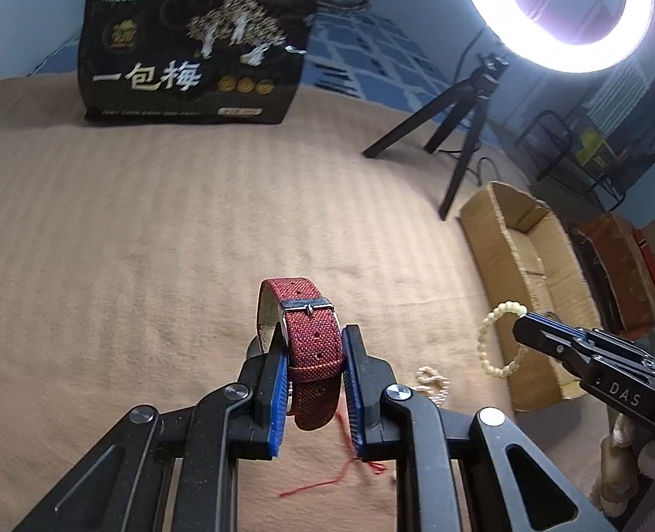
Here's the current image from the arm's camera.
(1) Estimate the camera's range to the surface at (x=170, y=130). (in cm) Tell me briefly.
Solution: 26.9 cm, roughly.
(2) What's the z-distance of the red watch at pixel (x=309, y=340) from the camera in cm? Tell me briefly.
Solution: 9.9 cm or so.
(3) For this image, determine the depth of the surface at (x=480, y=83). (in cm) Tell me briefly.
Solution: I'd say 26.1 cm.
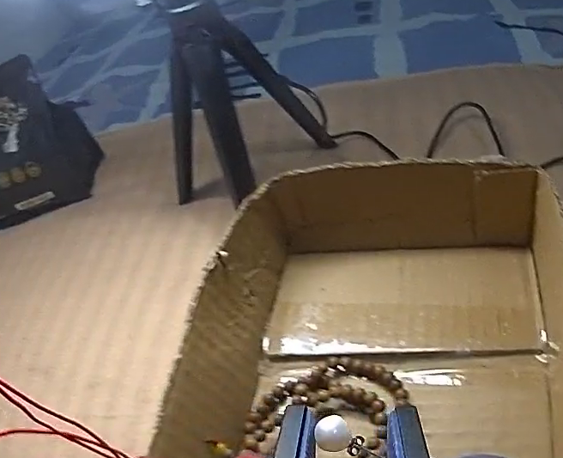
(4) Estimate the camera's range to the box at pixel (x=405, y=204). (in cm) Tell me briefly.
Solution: 30.0 cm, roughly.
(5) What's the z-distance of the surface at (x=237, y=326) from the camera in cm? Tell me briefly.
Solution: 27.9 cm or so.
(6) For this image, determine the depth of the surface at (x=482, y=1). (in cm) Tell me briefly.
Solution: I'd say 61.4 cm.
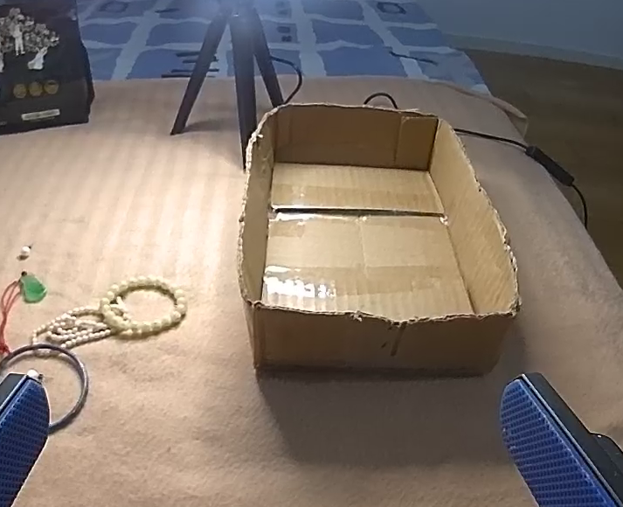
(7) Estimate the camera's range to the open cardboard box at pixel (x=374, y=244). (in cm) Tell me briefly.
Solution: 43.5 cm, roughly.
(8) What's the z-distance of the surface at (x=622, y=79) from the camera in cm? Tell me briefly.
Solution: 172.6 cm or so.
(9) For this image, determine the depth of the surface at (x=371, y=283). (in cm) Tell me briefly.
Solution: I'd say 39.8 cm.
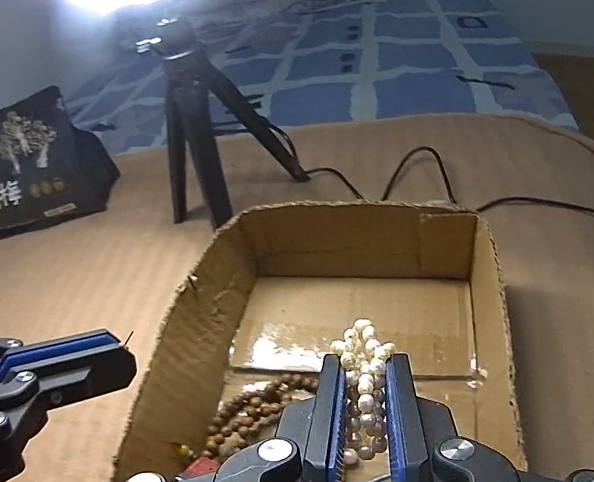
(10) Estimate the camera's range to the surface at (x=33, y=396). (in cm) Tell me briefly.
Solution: 11.9 cm, roughly.
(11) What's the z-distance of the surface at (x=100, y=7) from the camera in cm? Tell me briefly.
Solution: 24.6 cm or so.
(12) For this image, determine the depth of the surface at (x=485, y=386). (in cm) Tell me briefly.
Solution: I'd say 20.0 cm.
